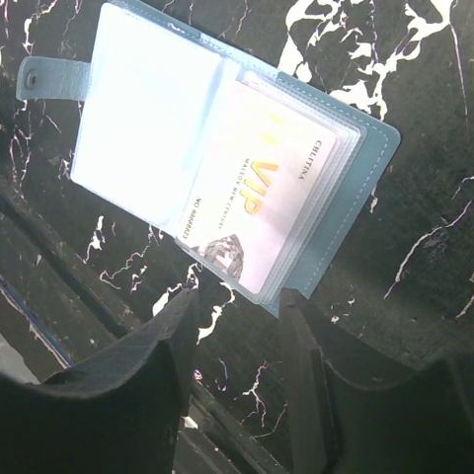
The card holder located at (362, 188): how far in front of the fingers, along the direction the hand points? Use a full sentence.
Depth-wise, along the approach, the card holder located at (362, 188) lies in front of the fingers by 1.9 inches.
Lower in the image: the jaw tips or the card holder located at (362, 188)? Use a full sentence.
In the image, the jaw tips appear lower than the card holder located at (362, 188).
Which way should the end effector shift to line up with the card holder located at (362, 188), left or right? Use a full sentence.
Relative to my fingers, the card holder located at (362, 188) is on my right.
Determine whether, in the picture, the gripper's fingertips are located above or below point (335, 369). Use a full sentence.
The gripper's fingertips appear above point (335, 369) in the picture.
